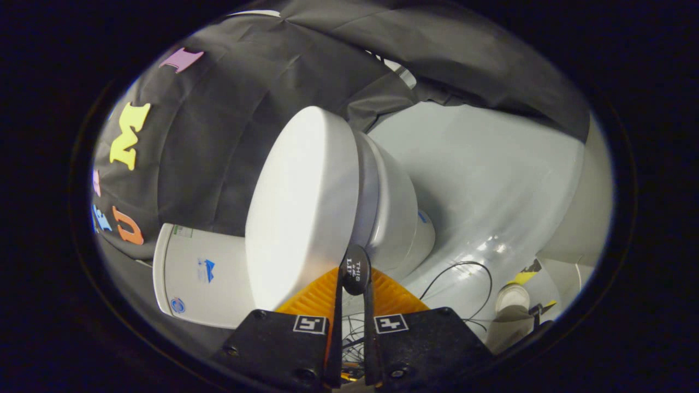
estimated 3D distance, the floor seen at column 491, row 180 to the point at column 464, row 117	269 mm.
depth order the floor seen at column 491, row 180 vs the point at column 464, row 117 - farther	The point at column 464, row 117.
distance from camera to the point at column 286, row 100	697 mm.
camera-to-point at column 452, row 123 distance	470 mm.
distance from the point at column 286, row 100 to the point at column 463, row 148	813 mm.
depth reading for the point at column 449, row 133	475 mm.
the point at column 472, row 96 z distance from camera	351 mm.
